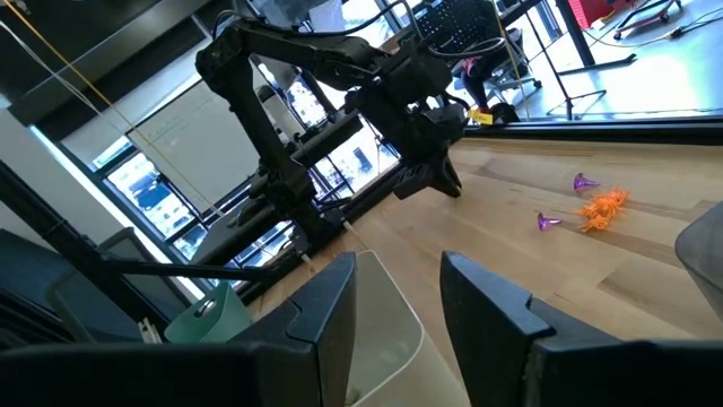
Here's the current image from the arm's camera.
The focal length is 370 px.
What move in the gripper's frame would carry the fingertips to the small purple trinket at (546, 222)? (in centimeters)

right 17.8 cm, down 9.9 cm, forward 26.2 cm

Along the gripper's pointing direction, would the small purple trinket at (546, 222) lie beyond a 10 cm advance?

yes

